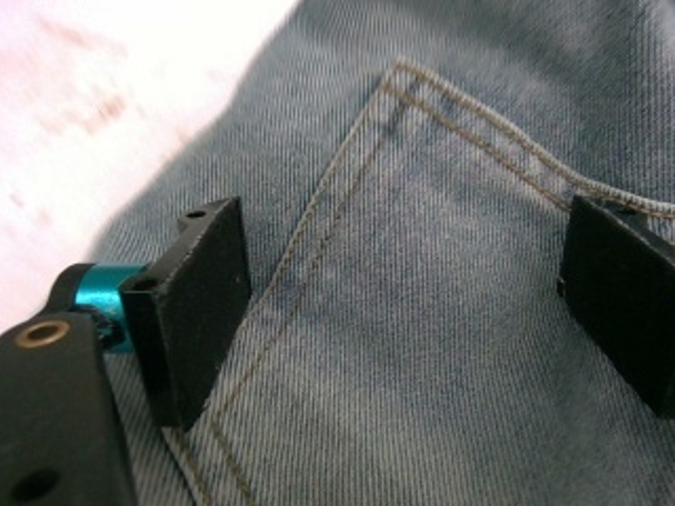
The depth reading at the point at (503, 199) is 0.12 m.
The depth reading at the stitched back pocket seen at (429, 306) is 0.11 m.
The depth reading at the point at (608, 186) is 0.11 m.
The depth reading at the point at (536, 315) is 0.11 m.
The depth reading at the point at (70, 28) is 0.19 m.
